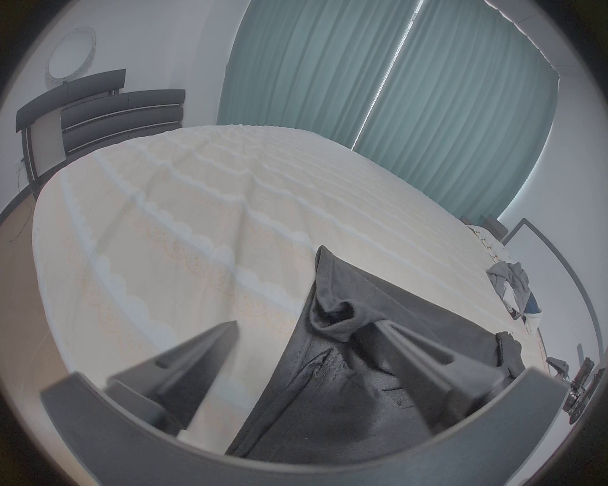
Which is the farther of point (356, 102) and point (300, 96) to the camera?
point (300, 96)

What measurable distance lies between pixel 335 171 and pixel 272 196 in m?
0.283

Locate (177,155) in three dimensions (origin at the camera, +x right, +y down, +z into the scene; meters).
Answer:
(-0.227, -0.159, 0.231)

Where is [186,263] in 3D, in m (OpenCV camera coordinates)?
(-0.095, 0.017, 0.117)

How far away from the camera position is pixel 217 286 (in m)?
0.112

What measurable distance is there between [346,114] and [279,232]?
1578 mm

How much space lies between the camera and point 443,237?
0.438 meters

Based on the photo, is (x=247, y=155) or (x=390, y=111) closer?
(x=247, y=155)

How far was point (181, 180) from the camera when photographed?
0.190 meters

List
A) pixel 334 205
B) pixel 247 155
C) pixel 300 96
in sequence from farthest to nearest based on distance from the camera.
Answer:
pixel 300 96 → pixel 247 155 → pixel 334 205

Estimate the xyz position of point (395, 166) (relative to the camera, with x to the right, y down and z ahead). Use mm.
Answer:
(838, -696, 1294)

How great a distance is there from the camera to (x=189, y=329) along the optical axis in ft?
0.284

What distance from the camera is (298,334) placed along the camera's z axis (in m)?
0.114

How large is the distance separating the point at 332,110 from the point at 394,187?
1.141 m

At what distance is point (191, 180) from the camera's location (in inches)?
7.78

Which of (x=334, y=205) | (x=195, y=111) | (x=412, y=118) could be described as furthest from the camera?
(x=195, y=111)

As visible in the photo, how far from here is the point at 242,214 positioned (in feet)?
0.592

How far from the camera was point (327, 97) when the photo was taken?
1.175 metres

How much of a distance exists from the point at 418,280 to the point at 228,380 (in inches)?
10.40

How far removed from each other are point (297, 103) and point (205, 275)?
1.801m

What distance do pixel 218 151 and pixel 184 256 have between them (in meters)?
0.282

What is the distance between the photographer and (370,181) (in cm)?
51.5

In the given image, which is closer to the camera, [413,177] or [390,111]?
[390,111]
